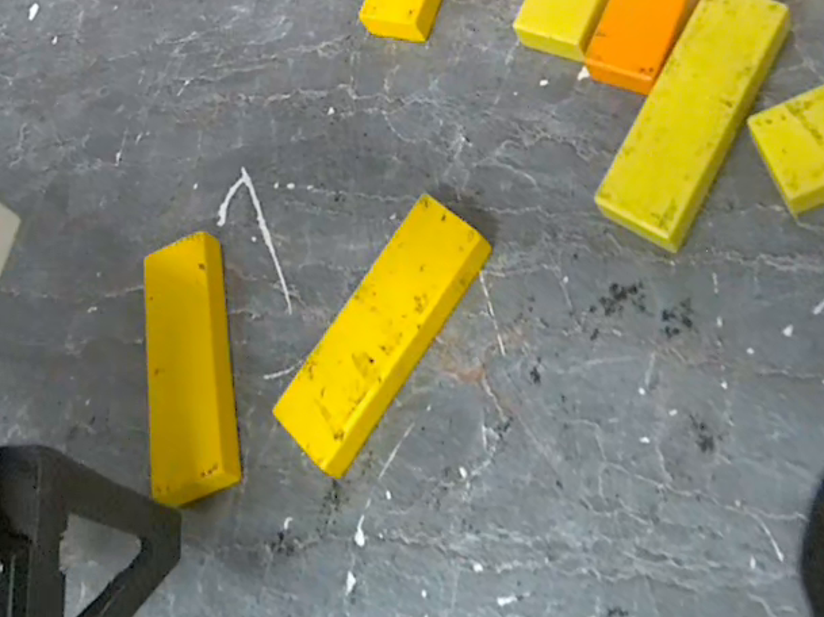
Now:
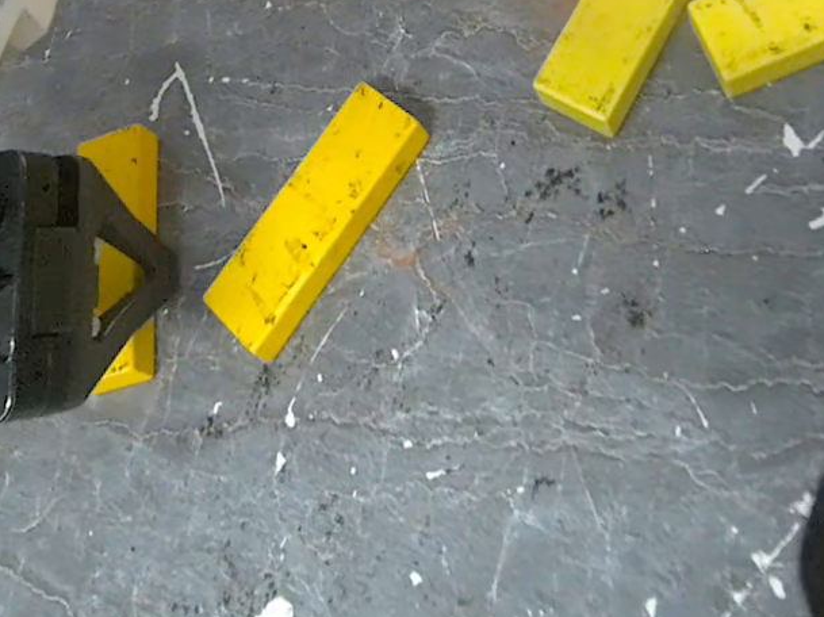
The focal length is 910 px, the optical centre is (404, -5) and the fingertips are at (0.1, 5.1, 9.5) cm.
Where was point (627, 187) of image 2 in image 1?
[692, 305]
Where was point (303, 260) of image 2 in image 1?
[370, 375]
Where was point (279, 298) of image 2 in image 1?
[347, 413]
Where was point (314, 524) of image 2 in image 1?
out of view
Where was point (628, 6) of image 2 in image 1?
[687, 120]
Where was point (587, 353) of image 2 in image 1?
[657, 477]
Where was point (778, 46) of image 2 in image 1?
out of view
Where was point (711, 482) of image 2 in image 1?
out of view
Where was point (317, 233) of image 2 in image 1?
[383, 347]
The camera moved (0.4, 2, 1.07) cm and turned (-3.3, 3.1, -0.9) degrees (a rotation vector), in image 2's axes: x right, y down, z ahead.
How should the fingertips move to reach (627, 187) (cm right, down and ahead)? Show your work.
Match in image 1: (692, 305)
Lens distortion: small, but non-square pixels can throw off triangulation
Depth ≈ 29.2 cm
Right of the camera ≈ 7.2 cm
Down from the camera ≈ 5.8 cm
Offset = (right, down, depth) - fingertips = (7.2, 5.8, 29.2) - (0.1, 5.1, 9.5) = (7.1, 0.7, 19.7) cm
Between the fingers? no
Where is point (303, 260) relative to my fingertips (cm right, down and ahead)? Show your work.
Match in image 1: (370, 375)
Lens distortion: small, but non-square pixels can throw off triangulation
Depth ≈ 30.4 cm
Right of the camera ≈ -3.3 cm
Down from the camera ≈ 8.3 cm
Offset = (right, down, depth) - fingertips = (-3.3, 8.3, 30.4) - (0.1, 5.1, 9.5) = (-3.4, 3.2, 20.9) cm
Between the fingers? no
